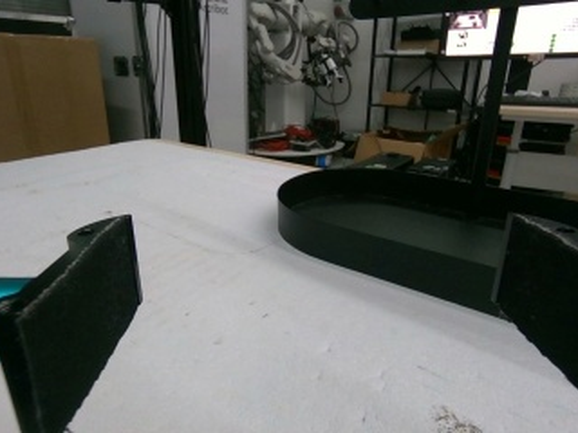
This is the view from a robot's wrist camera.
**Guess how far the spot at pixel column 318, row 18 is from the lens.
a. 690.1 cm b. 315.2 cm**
b

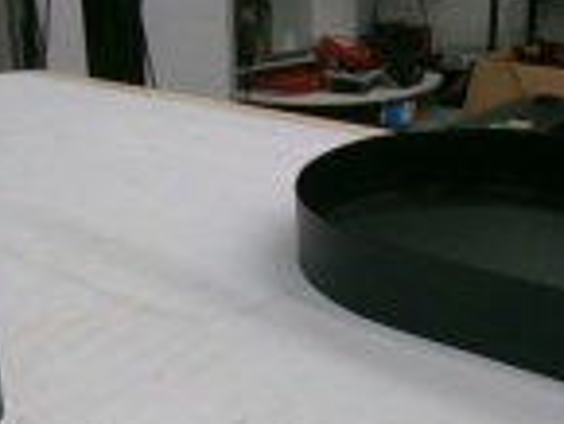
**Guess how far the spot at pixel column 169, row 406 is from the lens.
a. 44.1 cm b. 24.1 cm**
b

